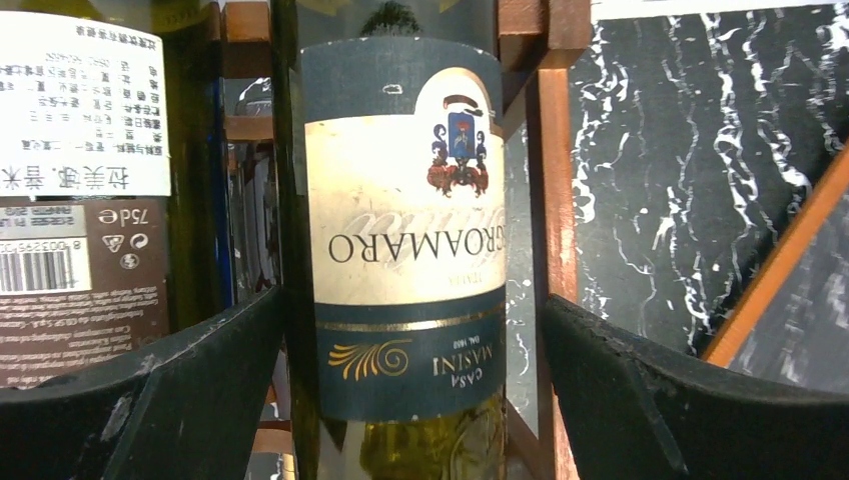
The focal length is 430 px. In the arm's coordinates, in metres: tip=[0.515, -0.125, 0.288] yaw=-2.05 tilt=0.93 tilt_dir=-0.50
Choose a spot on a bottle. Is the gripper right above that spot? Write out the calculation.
Bottle: at (393, 220)
Spot straight below the gripper: (409, 295)
Gap right in the picture: about -0.006 m
Gap up in the picture: about 0.022 m
Picture right, in the arm's axes = (cos(yaw), sin(yaw)) = (cos(-2.05), sin(-2.05)) = (-0.461, -0.887)
Picture up, in the arm's axes = (-sin(yaw), cos(yaw)) = (0.887, -0.461)
Move = gap right * picture right + gap up * picture up = -0.006 * (-0.461, -0.887) + 0.022 * (0.887, -0.461) = (0.022, -0.005) m
New position = tip + move = (0.515, -0.125) + (0.022, -0.005) = (0.537, -0.130) m
Length of the move = sqrt(0.022^2 + (-0.005)^2) = 0.023 m
Lined up (within 0.02 m)? 0.023 >= 0.02, so no
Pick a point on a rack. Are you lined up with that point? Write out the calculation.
Rack: at (544, 25)
Spot straight below the gripper: (409, 295)
Gap right in the picture: about 0.049 m
Gap up in the picture: about 0.099 m
Picture right, in the arm's axes = (cos(yaw), sin(yaw)) = (cos(-2.05), sin(-2.05)) = (-0.461, -0.887)
Picture up, in the arm's axes = (-sin(yaw), cos(yaw)) = (0.887, -0.461)
Move = gap right * picture right + gap up * picture up = 0.049 * (-0.461, -0.887) + 0.099 * (0.887, -0.461) = (0.065, -0.089) m
New position = tip + move = (0.515, -0.125) + (0.065, -0.089) = (0.580, -0.214) m
Length of the move = sqrt(0.065^2 + (-0.089)^2) = 0.110 m
Lined up (within 0.02 m)? 0.110 >= 0.02, so no
